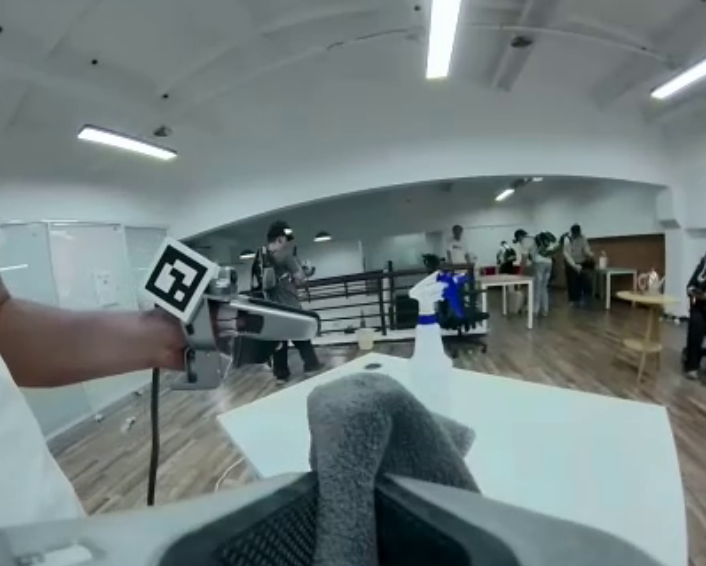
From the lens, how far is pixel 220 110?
3271mm

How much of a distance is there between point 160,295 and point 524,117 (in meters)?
4.38

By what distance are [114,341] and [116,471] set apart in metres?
2.12

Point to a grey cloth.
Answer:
[353, 487]

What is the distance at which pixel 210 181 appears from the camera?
3.79 metres

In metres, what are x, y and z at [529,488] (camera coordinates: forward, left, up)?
(0.264, -0.253, -0.274)

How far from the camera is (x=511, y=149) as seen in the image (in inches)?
125.06

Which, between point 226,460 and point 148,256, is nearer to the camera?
point 226,460

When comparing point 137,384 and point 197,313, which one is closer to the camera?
point 197,313

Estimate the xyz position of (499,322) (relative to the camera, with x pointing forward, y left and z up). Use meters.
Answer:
(3.957, -2.337, -0.555)

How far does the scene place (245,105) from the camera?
3390mm

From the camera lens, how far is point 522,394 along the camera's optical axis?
522 mm

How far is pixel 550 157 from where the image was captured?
308.4cm

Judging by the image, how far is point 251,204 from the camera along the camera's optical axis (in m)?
3.77

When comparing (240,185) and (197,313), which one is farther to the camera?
(240,185)

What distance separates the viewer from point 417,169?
3399 mm

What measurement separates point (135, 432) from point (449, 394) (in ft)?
9.04

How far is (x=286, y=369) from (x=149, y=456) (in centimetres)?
158.9
